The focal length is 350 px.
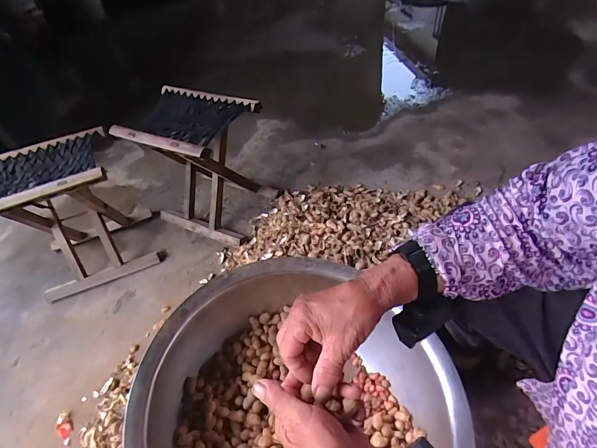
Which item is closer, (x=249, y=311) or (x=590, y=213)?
(x=590, y=213)

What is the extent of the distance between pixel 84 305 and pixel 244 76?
94.7 cm

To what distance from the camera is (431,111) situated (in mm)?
1113

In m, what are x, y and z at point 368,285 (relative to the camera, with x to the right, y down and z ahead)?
(0.065, 0.058, 0.326)

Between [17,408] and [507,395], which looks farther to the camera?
[17,408]

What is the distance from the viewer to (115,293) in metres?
0.91

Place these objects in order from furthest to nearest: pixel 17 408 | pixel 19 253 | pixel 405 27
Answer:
pixel 405 27 > pixel 19 253 > pixel 17 408

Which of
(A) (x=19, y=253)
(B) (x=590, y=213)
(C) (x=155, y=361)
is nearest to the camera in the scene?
(B) (x=590, y=213)

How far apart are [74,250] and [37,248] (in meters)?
0.19

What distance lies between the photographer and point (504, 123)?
1.04 meters

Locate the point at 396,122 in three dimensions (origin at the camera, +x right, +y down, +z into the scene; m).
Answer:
(0.305, -0.318, 1.127)

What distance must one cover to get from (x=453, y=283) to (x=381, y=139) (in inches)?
33.11

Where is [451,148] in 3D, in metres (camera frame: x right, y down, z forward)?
(0.439, -0.216, 1.039)

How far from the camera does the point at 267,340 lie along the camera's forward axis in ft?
2.08

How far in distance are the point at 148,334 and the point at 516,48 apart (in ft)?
4.90

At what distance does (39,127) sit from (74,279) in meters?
0.77

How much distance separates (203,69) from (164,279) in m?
0.82

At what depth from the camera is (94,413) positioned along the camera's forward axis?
2.327ft

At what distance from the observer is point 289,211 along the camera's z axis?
36.81 inches

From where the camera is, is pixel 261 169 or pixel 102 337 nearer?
pixel 102 337

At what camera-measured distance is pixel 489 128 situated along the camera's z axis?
1045 mm

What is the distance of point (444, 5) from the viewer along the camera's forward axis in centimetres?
118.6

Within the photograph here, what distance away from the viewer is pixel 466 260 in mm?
337
